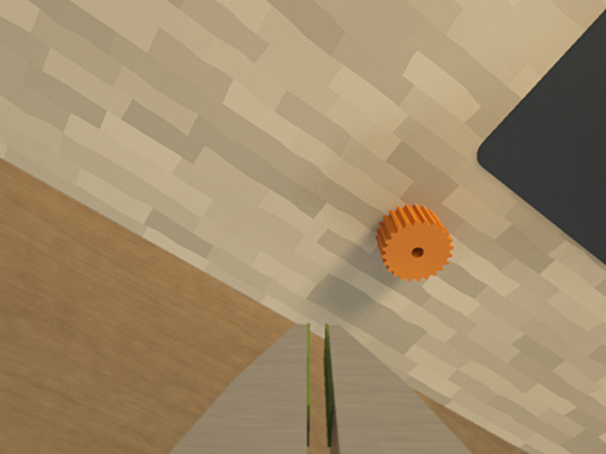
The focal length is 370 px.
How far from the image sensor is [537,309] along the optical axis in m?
0.238

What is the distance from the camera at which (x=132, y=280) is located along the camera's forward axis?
49.93 inches

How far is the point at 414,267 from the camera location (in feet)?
0.656

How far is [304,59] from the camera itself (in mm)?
177

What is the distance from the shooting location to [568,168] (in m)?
0.197

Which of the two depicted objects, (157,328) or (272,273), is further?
(157,328)

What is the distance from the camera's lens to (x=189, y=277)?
1.258m

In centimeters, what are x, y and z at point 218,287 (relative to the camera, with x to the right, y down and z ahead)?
(-28.8, 20.5, 127.3)

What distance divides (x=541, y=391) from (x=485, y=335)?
0.072 metres

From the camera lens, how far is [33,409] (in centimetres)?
156.4

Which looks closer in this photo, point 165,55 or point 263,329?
point 165,55

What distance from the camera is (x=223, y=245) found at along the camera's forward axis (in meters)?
0.222

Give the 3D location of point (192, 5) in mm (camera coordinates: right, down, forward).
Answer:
(-50, -100, 168)

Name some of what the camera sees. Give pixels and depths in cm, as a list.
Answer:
- gear [409,235]: 19.2 cm

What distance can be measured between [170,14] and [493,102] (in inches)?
6.23

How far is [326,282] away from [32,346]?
5.320 ft

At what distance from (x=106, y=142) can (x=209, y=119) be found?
0.187ft

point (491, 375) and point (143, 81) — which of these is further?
point (491, 375)
